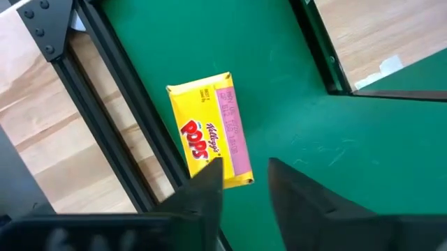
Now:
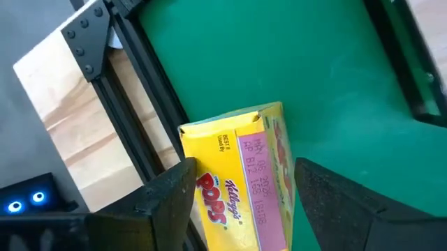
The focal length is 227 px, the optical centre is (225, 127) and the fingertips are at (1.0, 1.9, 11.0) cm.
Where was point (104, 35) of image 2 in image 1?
[66, 17]
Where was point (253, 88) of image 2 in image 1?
[209, 69]
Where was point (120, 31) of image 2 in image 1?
[83, 14]
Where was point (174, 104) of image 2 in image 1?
[137, 84]
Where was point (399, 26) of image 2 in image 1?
[313, 22]
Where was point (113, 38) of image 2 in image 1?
[76, 21]
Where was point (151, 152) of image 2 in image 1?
[114, 131]
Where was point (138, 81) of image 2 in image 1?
[102, 62]
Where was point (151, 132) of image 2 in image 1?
[114, 112]
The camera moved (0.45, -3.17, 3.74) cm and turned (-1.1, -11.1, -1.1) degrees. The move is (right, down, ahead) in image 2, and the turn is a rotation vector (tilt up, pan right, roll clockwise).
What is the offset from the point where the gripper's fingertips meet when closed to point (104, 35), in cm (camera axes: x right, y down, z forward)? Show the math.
Same point in image 1: (66, 17)
Lens distortion: small
Without the rotation = (66, 17) rotated by (1.1, 11.1, 1.1) degrees = (125, 21)
Shift in x = 125 - 104 = 21 px
Pixels from centre = 125 - 225 = -100 px
Depth = (focal length × move right - pixels from centre × move ahead) / shift = (227 × 0.45 - (-100) × 3.74) / 21 = (102.15 - (-374)) / 21 = 476.15 / 21 = 22.7 cm
Right of the camera ≈ -12.3 cm
Down from the camera ≈ -9.4 cm
Offset = (right, down, depth) - fingertips = (-12.3, -9.4, 22.7) - (1.0, 1.9, 11.0) = (-13.3, -11.3, 11.7) cm
Between the fingers? no
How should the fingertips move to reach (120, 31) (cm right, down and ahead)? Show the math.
Same point in image 1: (83, 14)
Lens distortion: small
Without the rotation = (83, 14) rotated by (1.1, 11.1, 1.1) degrees = (139, 17)
Shift in x = 139 - 120 = 19 px
Pixels from centre = 139 - 225 = -86 px
Depth = (focal length × move right - pixels from centre × move ahead) / shift = (227 × 0.45 - (-86) × 3.74) / 19 = (102.15 - (-321.64)) / 19 = 423.79 / 19 = 22.3 cm
Right of the camera ≈ -10.4 cm
Down from the camera ≈ -9.6 cm
Offset = (right, down, depth) - fingertips = (-10.4, -9.6, 22.3) - (1.0, 1.9, 11.0) = (-11.4, -11.5, 11.3) cm
Between the fingers? no
